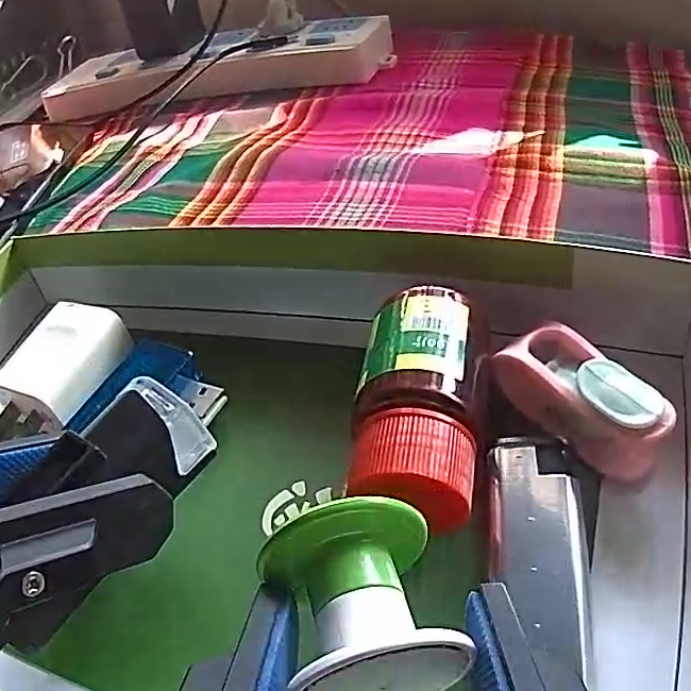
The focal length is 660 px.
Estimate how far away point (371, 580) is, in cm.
11.2
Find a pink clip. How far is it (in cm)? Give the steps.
Location: (582, 395)
Edges: (556, 435), (610, 360)
Span in pixels = sqrt((610 - 556)^2 + (435 - 360)^2) = 92 px
True span ≈ 2.2 cm
Distance = focal length * true span / span in pixels = 660 * 2.2 / 92 = 15.8 cm
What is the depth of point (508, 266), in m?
0.170
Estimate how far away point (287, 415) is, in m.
0.183
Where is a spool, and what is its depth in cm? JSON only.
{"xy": [346, 554], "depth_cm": 11.6}
